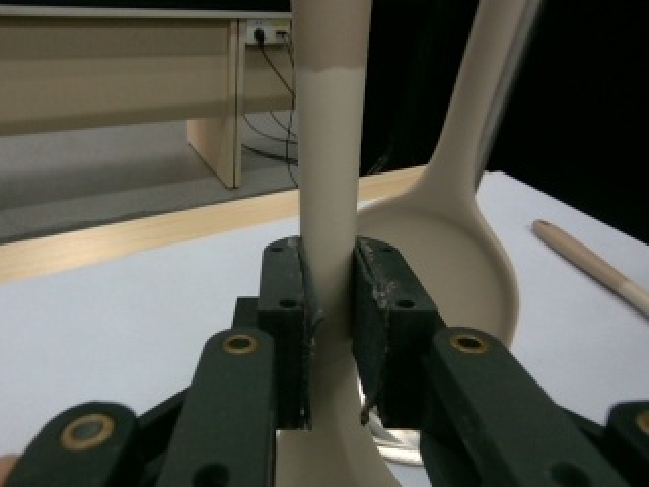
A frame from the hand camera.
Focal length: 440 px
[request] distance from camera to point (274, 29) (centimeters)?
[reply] 159.3 cm.
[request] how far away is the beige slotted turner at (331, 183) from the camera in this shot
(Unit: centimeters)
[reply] 9.2 cm.
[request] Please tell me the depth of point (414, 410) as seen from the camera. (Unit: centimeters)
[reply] 8.3 cm.
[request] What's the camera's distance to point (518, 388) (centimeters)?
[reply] 6.3 cm.
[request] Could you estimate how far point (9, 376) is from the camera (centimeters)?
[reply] 27.0 cm.
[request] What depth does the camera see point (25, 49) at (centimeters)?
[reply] 125.1 cm.
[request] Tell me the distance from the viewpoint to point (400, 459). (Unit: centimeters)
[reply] 26.3 cm.
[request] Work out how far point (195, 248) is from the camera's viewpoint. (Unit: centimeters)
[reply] 41.5 cm.
